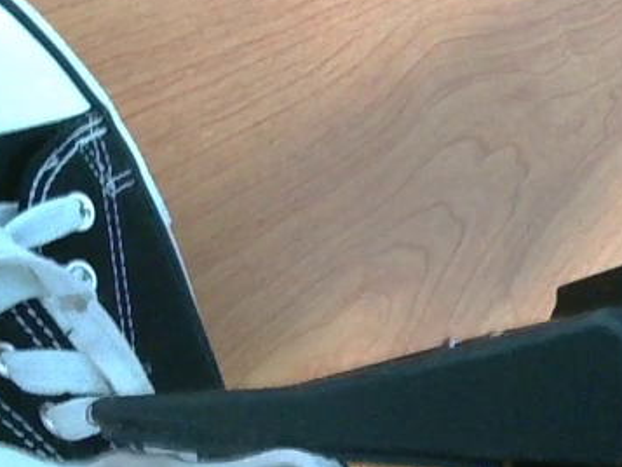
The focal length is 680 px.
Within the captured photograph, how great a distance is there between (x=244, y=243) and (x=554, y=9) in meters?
0.25

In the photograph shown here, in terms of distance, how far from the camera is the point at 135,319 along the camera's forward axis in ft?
0.57

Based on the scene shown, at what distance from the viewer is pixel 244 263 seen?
23.4cm

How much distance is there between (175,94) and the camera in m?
0.23

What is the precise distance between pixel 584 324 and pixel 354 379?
0.03 metres

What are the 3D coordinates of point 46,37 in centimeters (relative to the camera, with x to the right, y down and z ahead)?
(-6.6, -4.9, 17.3)

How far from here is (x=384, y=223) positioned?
27.4 centimetres

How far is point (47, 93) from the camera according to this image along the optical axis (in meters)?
0.17

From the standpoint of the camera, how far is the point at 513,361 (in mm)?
87

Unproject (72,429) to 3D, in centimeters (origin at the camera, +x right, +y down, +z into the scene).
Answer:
(-5.1, 4.2, 14.6)

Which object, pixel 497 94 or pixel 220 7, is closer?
pixel 220 7

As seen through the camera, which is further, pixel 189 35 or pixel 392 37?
pixel 392 37

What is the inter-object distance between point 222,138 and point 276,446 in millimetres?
159

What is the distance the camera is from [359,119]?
0.910 ft

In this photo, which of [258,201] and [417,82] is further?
[417,82]

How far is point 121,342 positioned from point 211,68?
0.12m

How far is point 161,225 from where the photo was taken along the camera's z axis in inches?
7.43
